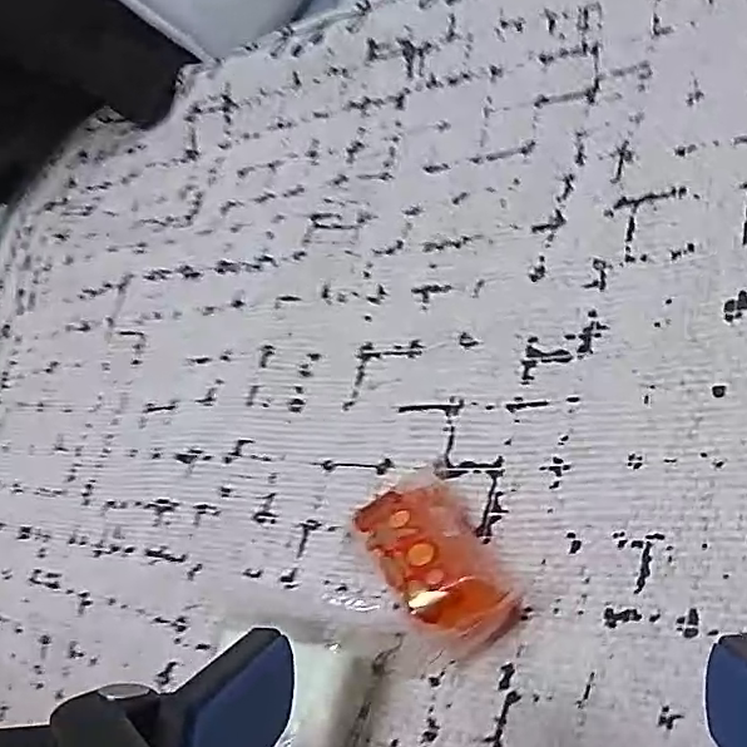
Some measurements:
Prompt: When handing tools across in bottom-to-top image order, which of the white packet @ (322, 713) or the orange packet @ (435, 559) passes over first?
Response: the white packet

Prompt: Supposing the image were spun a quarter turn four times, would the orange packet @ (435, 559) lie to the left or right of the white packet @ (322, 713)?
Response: right

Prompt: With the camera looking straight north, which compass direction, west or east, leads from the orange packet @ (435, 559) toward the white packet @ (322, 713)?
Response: west

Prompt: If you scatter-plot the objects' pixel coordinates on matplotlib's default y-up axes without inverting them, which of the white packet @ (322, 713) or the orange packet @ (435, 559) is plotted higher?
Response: the white packet

